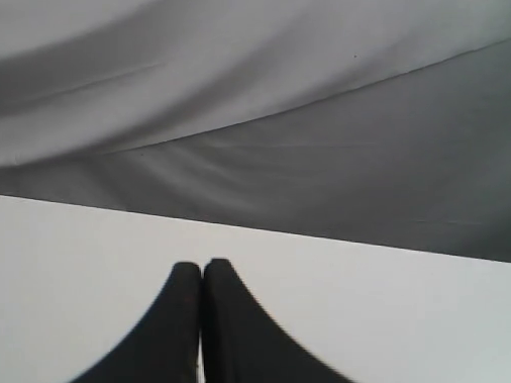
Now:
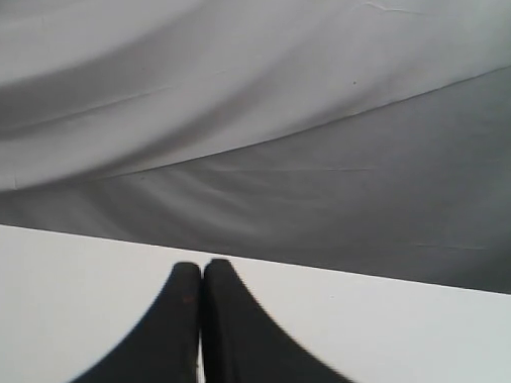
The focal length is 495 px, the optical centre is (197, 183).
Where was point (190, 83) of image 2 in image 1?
[189, 57]
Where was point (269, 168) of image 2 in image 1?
[268, 143]
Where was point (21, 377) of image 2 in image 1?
[24, 343]
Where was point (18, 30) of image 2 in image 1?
[15, 3]
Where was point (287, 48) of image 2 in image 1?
[287, 20]
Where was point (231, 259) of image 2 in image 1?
[231, 230]
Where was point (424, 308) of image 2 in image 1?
[421, 277]
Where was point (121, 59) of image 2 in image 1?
[120, 32]
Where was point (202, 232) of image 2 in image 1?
[202, 208]
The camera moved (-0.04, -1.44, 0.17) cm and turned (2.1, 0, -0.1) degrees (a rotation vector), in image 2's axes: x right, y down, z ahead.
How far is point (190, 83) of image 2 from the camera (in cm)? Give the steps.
In image 1: (189, 57)
Lens distortion: small
Corrected for the turn = (189, 57) rotated by (-2.1, 0, 0.1) degrees = (189, 76)
Parallax in y = 76 − 83 = -7 px, too small to triangulate
Depth by eye ≈ 109.3 cm
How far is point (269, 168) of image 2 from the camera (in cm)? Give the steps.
In image 1: (268, 143)
Lens distortion: small
Corrected for the turn = (268, 143) rotated by (-2.1, 0, 0.1) degrees = (268, 161)
Parallax in y = 161 − 168 = -7 px, too small to triangulate
Depth by eye ≈ 123.3 cm
